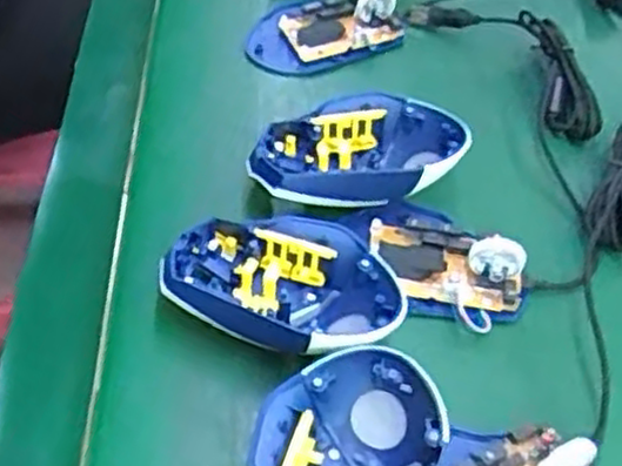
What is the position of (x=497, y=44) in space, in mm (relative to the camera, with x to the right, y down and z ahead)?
(123, -128, 578)

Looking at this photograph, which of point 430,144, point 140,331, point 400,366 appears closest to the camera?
point 400,366

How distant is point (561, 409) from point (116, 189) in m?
0.265

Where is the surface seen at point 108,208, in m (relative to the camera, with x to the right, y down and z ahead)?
(-0.119, -0.014, 0.473)

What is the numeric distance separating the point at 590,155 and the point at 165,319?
0.907 ft

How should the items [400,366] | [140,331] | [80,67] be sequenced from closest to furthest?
[400,366] → [140,331] → [80,67]

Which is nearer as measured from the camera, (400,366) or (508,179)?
(400,366)

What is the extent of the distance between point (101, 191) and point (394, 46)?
0.765 feet

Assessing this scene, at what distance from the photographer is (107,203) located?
1.560ft

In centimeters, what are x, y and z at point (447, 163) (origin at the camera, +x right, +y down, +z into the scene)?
(7.4, -3.9, 47.4)

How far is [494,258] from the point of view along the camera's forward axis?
452mm

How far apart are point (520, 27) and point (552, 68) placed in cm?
3.5

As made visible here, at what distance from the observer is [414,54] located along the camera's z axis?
597 mm

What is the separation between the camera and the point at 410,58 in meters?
0.595

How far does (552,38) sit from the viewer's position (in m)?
0.565

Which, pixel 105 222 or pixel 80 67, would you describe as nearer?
pixel 105 222

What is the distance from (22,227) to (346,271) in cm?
108.0

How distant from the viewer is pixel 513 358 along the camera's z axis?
44.3 centimetres

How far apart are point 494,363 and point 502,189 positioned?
0.115m

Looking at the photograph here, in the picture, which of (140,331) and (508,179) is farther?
(508,179)

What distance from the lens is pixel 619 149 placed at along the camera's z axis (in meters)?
0.518

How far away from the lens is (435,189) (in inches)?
19.34

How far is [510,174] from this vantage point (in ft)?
1.698
